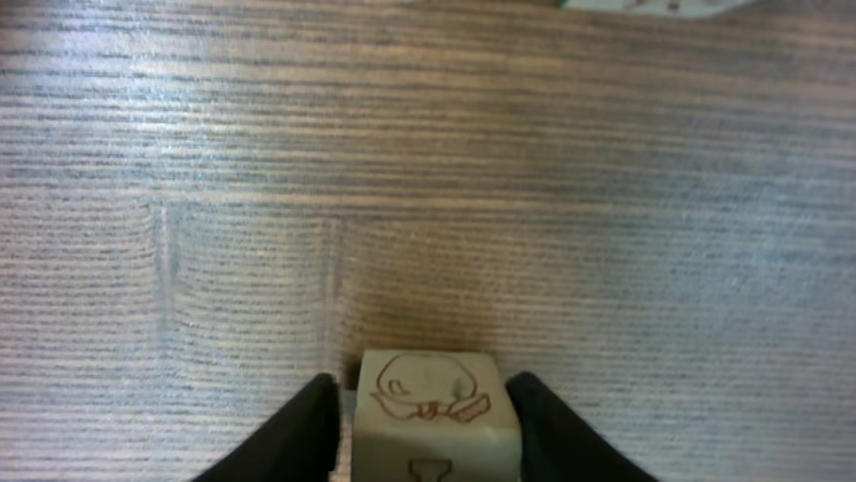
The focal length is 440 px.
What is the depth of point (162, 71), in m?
0.087
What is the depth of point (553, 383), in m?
0.108
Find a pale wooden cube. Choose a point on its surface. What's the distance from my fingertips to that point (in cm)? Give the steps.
Where the fingertips would meet: at (426, 395), depth ≈ 9.5 cm
Pale wooden cube: at (435, 417), depth ≈ 7.8 cm
Forward = object depth − fingertip depth = 7.8 − 9.5 = -1.7 cm
Right of the fingertips ≈ 0.2 cm
Down from the fingertips ≈ -0.2 cm
Straight-line distance = √(forward² + right² + down²) = √((-1.7)² + 0.2² + (-0.2)²) = 1.7 cm
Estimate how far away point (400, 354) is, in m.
0.097
